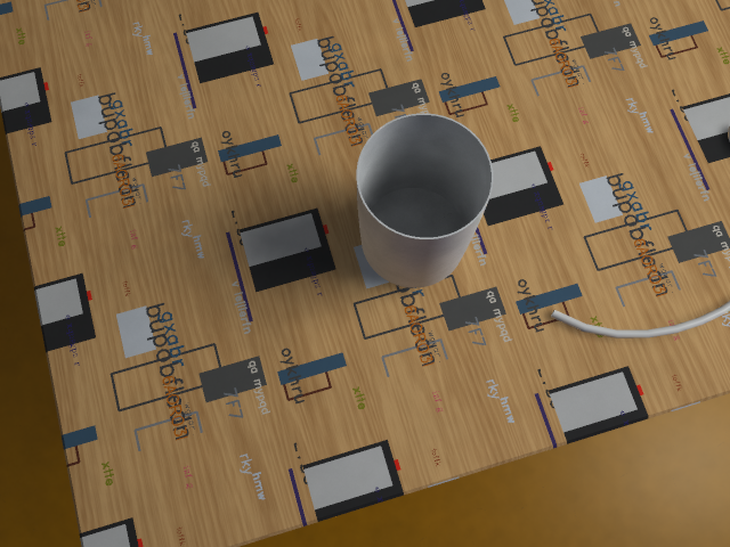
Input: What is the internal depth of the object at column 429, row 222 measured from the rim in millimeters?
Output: 102
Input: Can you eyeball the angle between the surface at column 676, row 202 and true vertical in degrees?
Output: 90
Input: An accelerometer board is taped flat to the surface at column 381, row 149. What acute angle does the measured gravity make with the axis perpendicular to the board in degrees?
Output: 89
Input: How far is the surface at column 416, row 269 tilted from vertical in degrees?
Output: 1
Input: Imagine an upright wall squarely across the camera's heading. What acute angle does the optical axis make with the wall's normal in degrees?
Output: 73
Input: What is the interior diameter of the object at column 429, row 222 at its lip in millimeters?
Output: 75
